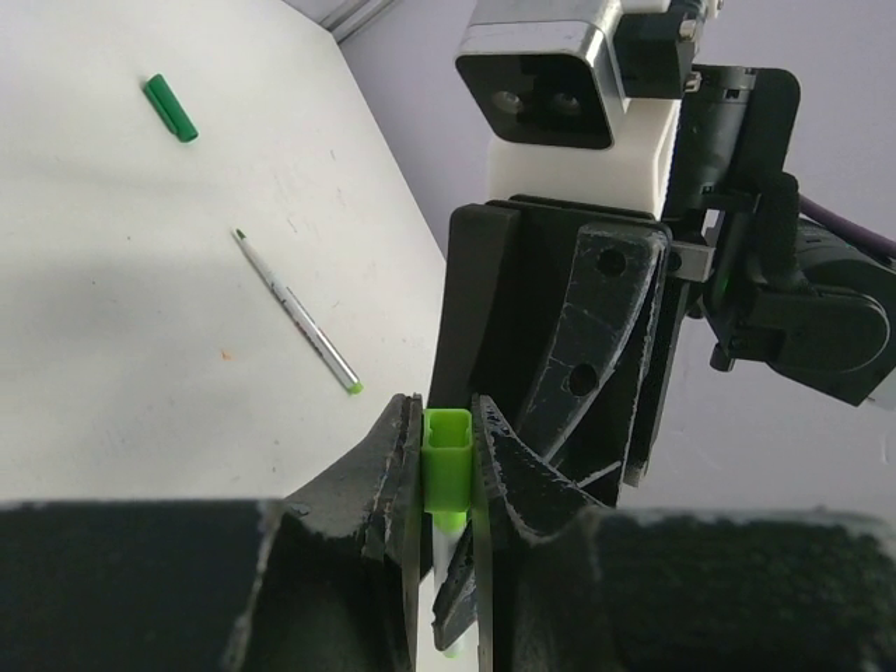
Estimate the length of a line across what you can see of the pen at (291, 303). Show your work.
Physical size ≈ 13.6 cm
Edge pixels: (235, 230), (359, 393)
Size in pixels = √((359 - 235)² + (393 - 230)²) = 205 px
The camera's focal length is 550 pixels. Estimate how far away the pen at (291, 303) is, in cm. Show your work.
Depth = focal length × physical size / size in pixels = 550 × 13.6 / 205 = 36.5 cm
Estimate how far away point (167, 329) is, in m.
0.277
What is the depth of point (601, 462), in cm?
17.7
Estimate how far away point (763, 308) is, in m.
0.213
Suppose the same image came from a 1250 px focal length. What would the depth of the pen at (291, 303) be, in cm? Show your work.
Depth = focal length × physical size / size in pixels = 1250 × 13.6 / 205 = 82.9 cm
